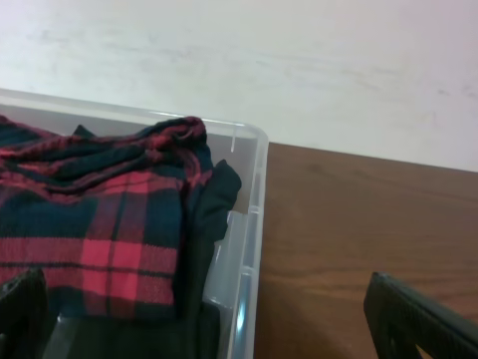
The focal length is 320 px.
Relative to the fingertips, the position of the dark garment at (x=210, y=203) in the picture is higher.
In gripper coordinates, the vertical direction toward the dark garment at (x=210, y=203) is down.
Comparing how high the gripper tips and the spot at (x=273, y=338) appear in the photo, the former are higher.
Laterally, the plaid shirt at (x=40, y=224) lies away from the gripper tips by 8.5 cm left.
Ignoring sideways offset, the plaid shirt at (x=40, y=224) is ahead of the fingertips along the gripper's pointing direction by 6.8 cm.
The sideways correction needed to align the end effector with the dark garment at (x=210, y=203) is 0.3 cm right.
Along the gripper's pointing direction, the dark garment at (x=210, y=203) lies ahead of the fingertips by 13.2 cm.
